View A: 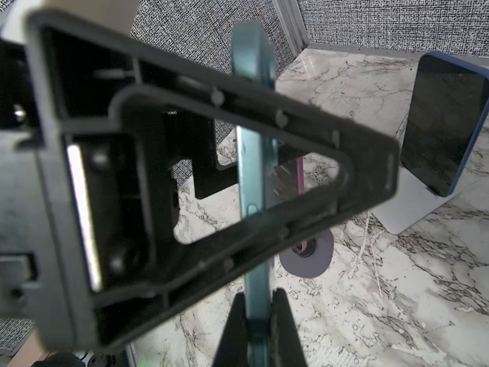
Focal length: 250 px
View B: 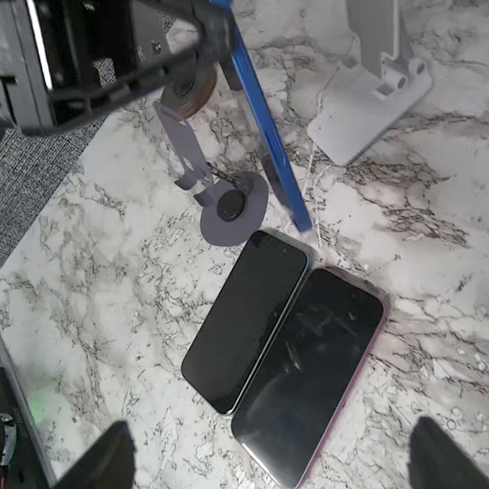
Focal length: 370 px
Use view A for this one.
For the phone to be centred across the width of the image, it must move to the left.
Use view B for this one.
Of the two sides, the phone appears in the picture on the right.
